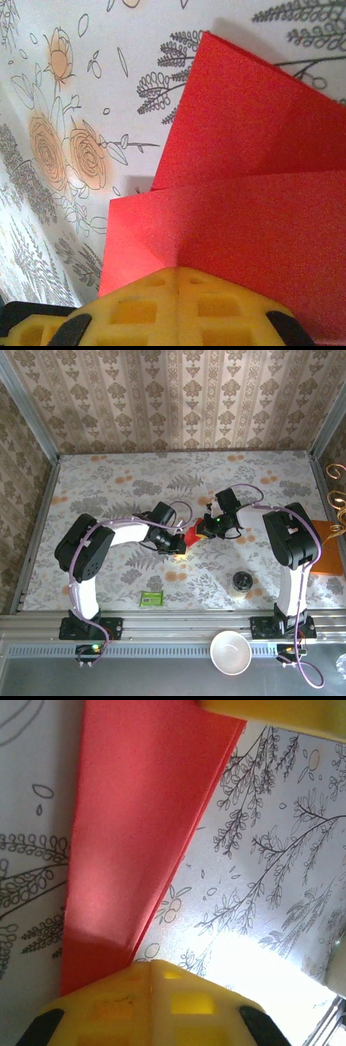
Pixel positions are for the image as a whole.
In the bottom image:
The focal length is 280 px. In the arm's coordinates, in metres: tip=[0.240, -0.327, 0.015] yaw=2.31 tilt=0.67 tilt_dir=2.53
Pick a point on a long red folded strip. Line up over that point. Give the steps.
Long red folded strip: pixel (129, 830)
Spot straight below the gripper: (149, 974)
Offset right in the picture ~ -0.007 m
Offset up in the picture ~ 0.050 m
Picture right, in the arm's axes = (cos(yaw), sin(yaw)) = (cos(2.31), sin(2.31)) = (-0.674, 0.739)
Picture up, in the arm's axes = (-sin(yaw), cos(yaw)) = (-0.739, -0.674)
Move = offset right * picture right + offset up * picture up = -0.007 * (-0.674, 0.739) + 0.050 * (-0.739, -0.674) = (-0.032, -0.039) m
Goal = tip + move = (0.240, -0.327) + (-0.032, -0.039) = (0.208, -0.366) m
Distance to move = sqrt((-0.032)**2 + (-0.039)**2) = 0.050 m
Lined up already (within 0.02 m)? 0.050 >= 0.02, so no
